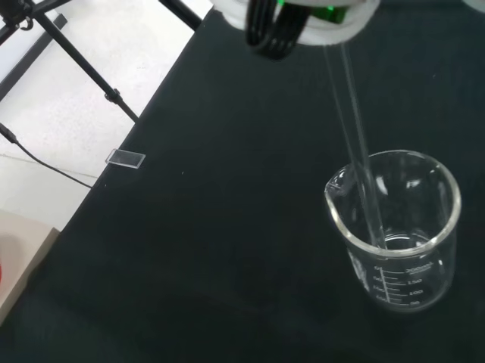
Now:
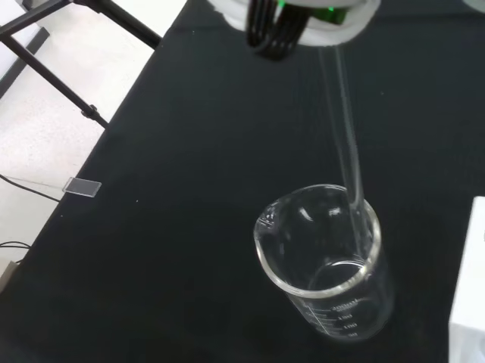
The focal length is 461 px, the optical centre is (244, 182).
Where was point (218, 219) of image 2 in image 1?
[267, 192]
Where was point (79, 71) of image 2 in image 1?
[95, 58]
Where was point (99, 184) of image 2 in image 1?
[143, 156]
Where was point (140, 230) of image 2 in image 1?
[187, 201]
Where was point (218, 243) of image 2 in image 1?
[268, 215]
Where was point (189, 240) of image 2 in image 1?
[238, 212]
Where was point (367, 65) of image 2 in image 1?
[418, 47]
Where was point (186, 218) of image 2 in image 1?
[234, 191]
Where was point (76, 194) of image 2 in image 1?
[119, 165]
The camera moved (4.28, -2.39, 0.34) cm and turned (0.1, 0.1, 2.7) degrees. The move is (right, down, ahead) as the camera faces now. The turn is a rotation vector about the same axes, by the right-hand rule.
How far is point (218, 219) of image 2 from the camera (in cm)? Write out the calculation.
In image 1: (267, 192)
Lens distortion: small
With the camera's turn undone = (267, 192) rotated by (-0.1, -0.1, -2.7) degrees = (267, 192)
Shift in x = 267 - 218 = 49 px
Pixels from centre = 267 - 244 = 23 px
Depth = (focal length * move right - pixels from centre * move ahead) / shift = (461 * 4.28 - 23 * 0.34) / 49 = (1973.08 - 7.82) / 49 = 1965.26 / 49 = 40.1 cm
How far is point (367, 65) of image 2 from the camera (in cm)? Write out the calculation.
In image 1: (418, 47)
Lens distortion: small
With the camera's turn undone = (418, 47) rotated by (-0.1, -0.1, -2.7) degrees = (410, 40)
Shift in x = 410 - 367 = 43 px
Pixels from centre = 410 - 244 = 166 px
Depth = (focal length * move right - pixels from centre * move ahead) / shift = (461 * 4.28 - 166 * 0.34) / 43 = (1973.08 - 56.44) / 43 = 1916.64 / 43 = 44.6 cm
